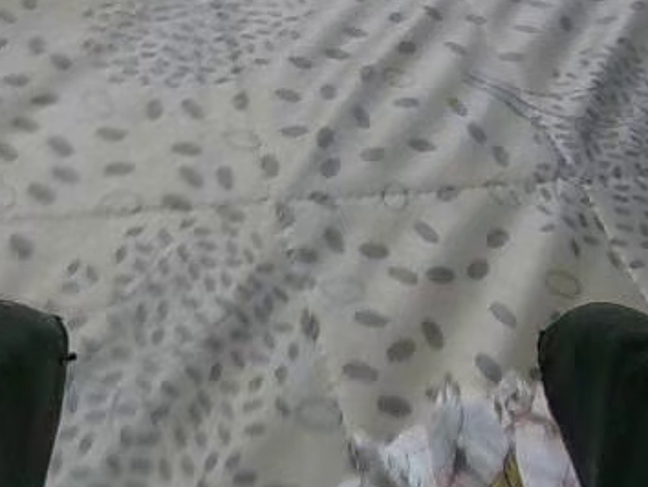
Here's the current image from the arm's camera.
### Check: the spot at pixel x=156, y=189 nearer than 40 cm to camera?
yes

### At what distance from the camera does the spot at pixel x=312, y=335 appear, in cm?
Depth: 19.2 cm.

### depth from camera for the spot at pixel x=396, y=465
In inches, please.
Approximately 6.7 in.

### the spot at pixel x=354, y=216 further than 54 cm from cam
no

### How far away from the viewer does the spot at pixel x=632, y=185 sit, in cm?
25.2 cm, roughly.

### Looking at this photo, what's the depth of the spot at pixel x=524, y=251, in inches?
About 8.9 in from the camera.

